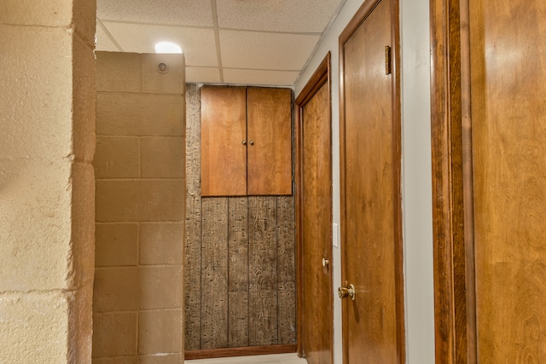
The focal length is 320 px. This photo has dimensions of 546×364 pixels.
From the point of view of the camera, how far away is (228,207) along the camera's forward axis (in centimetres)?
274

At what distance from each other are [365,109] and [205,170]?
1696 mm

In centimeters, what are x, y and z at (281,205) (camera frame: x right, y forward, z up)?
(7, 281, -20)

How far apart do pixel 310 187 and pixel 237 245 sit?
83 centimetres

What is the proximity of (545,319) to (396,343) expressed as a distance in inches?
21.6

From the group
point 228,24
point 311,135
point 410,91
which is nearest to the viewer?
point 410,91

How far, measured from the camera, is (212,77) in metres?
2.58

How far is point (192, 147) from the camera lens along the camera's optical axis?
8.89 feet

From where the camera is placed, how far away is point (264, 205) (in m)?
2.79

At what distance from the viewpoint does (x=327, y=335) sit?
6.77 feet

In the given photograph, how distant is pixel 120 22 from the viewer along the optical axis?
1.74 metres

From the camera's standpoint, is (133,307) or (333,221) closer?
(133,307)

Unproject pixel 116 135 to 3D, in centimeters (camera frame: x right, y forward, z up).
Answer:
(-58, 119, 17)

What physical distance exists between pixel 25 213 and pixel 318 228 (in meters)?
1.87

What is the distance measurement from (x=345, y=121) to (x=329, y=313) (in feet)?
3.79

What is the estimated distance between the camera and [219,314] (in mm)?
2697

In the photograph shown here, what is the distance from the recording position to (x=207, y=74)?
2523 millimetres

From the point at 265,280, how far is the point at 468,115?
7.53 ft

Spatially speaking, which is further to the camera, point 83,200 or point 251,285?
point 251,285

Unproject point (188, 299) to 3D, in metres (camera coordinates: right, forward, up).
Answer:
(-0.70, 2.67, -0.98)

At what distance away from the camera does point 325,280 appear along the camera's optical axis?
82.6 inches

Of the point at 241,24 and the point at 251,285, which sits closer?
the point at 241,24

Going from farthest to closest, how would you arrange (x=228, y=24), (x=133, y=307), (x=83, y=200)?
1. (x=228, y=24)
2. (x=133, y=307)
3. (x=83, y=200)
